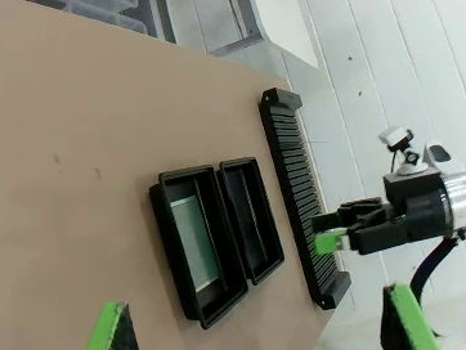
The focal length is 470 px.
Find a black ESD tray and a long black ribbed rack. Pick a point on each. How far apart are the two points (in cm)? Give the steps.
Black ESD tray: pixel (256, 218), depth: about 78.2 cm
Long black ribbed rack: pixel (328, 282), depth: about 99.5 cm
Difference in the image plane: about 22.9 cm
Depth difference = 99.5 - 78.2 = 21.3 cm
Total distance = sqrt(difference in the image plane^2 + depth difference^2) = sqrt(22.9^2 + 21.3^2) = 31.3 cm
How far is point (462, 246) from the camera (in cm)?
190.7
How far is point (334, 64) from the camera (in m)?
2.081
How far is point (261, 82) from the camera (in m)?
1.026
